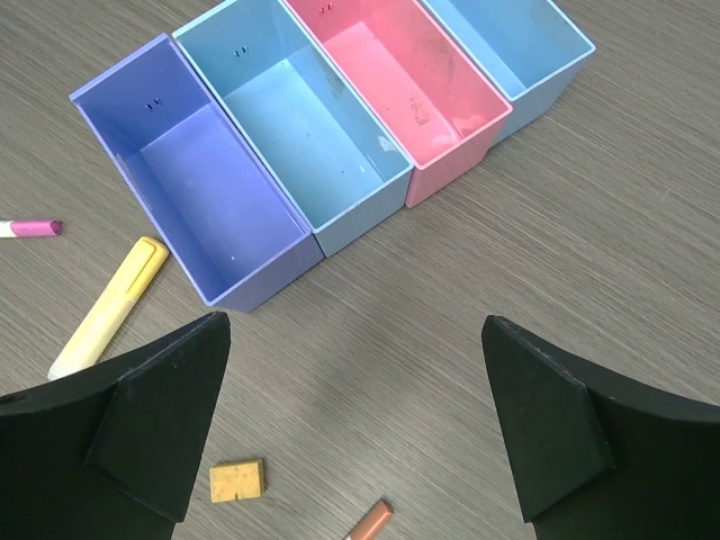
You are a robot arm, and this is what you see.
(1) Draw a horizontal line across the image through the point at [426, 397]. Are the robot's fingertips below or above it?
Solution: In the image, the robot's fingertips are above the point at [426, 397].
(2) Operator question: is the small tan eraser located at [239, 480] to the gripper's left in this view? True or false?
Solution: true
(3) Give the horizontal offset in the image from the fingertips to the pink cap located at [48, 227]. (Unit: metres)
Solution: From here, 0.232 metres to the left.
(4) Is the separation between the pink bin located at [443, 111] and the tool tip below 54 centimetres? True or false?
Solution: true
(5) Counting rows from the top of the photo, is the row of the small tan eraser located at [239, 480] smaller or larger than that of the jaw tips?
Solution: The row number is larger for the small tan eraser located at [239, 480].
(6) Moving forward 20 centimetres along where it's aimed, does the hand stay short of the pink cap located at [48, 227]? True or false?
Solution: false
